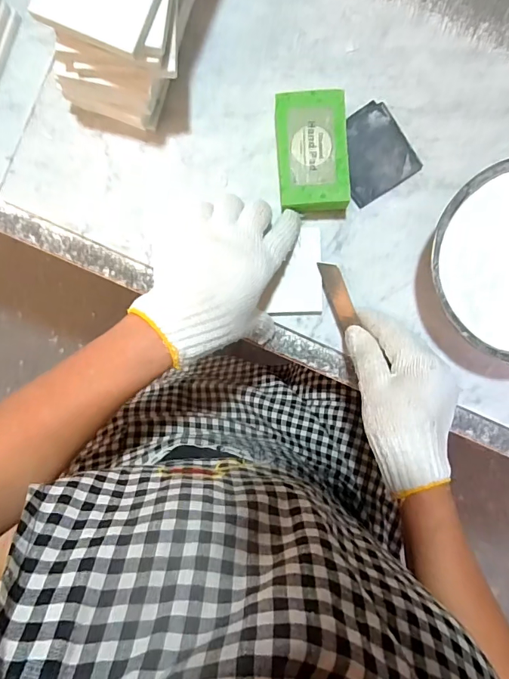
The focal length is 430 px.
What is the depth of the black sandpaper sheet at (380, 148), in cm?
38.8
